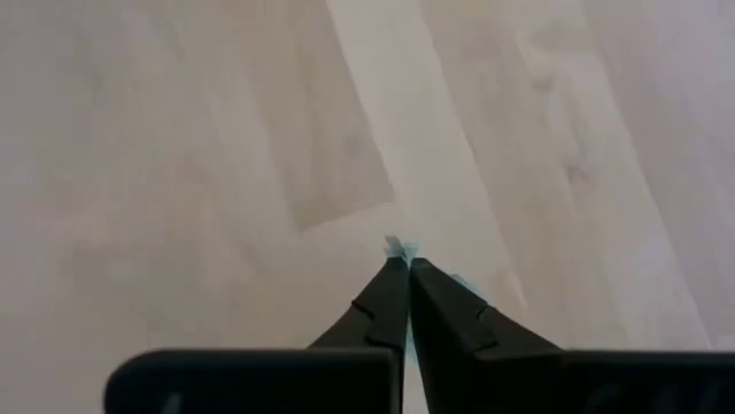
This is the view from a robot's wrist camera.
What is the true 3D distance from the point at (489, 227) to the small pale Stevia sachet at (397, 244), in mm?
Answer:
46 mm
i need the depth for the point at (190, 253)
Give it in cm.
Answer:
15.3 cm
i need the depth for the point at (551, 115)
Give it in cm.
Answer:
19.0 cm
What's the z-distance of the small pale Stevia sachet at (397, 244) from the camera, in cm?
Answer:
16.9 cm
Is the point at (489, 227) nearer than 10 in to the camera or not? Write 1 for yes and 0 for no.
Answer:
1
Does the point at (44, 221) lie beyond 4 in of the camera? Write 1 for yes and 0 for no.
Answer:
1
